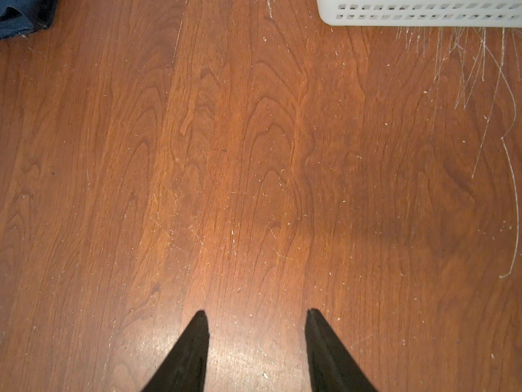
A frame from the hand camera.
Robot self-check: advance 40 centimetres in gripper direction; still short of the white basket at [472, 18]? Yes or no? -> No.
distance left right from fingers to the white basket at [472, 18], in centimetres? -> right by 19.9
